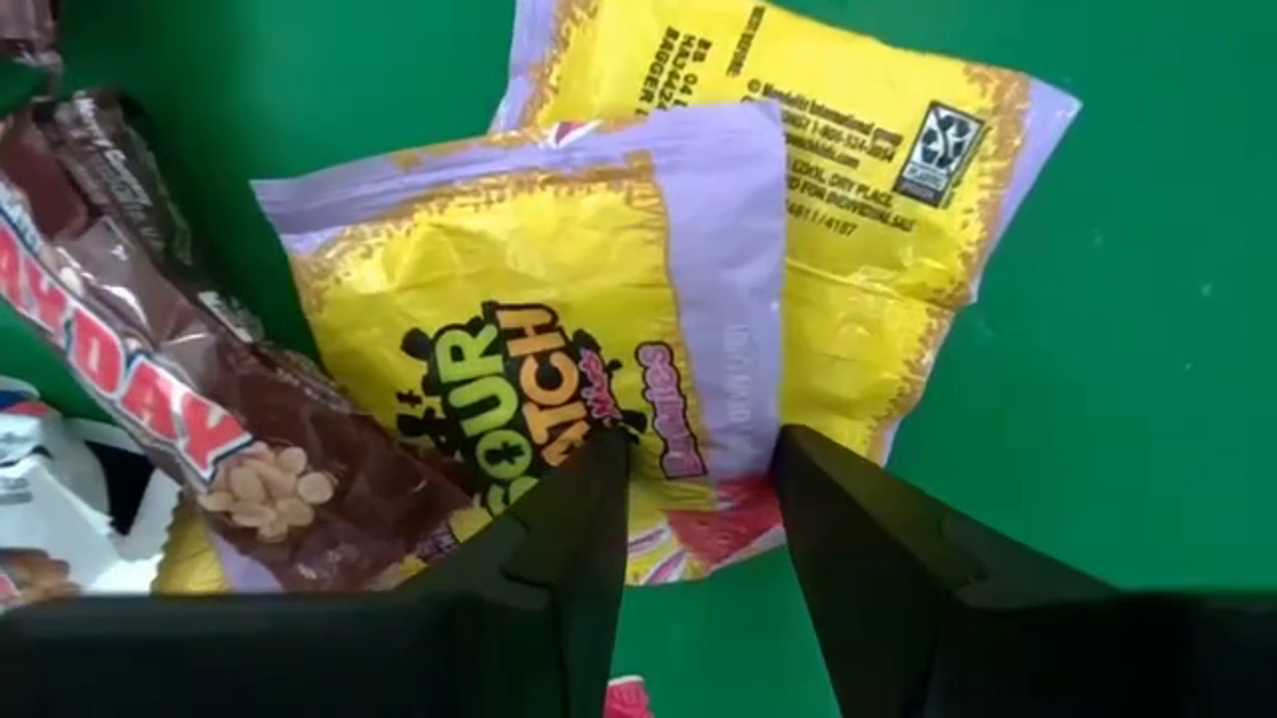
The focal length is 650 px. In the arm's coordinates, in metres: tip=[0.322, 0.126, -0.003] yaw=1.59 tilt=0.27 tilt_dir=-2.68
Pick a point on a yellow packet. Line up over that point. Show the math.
Yellow packet: at (539, 389)
Spot straight below the gripper: (698, 465)
Offset right in the picture ≈ -0.023 m
Offset up in the picture ≈ 0.014 m
Picture right, in the arm's axes = (cos(yaw), sin(yaw)) = (cos(1.59), sin(1.59)) = (-0.019, 1.000)
Picture up, in the arm's axes = (-sin(yaw), cos(yaw)) = (-1.000, -0.019)
Move = offset right * picture right + offset up * picture up = -0.023 * (-0.019, 1.000) + 0.014 * (-1.000, -0.019) = (-0.014, -0.023) m
Goal = tip + move = (0.322, 0.126) + (-0.014, -0.023) = (0.308, 0.103) m
Distance to move = sqrt((-0.014)^2 + (-0.023)^2) = 0.027 m
Already lined up (within 0.02 m)? 0.027 >= 0.02, so no
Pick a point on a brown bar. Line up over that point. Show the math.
Brown bar: at (172, 417)
Spot straight below the gripper: (698, 465)
Offset right in the picture ≈ -0.070 m
Offset up in the picture ≈ 0.012 m
Picture right, in the arm's axes = (cos(yaw), sin(yaw)) = (cos(1.59), sin(1.59)) = (-0.019, 1.000)
Picture up, in the arm's axes = (-sin(yaw), cos(yaw)) = (-1.000, -0.019)
Move = offset right * picture right + offset up * picture up = -0.070 * (-0.019, 1.000) + 0.012 * (-1.000, -0.019) = (-0.011, -0.070) m
Goal = tip + move = (0.322, 0.126) + (-0.011, -0.070) = (0.311, 0.056) m
Distance to move = sqrt((-0.011)^2 + (-0.070)^2) = 0.071 m
Already lined up (within 0.02 m)? 0.071 >= 0.02, so no
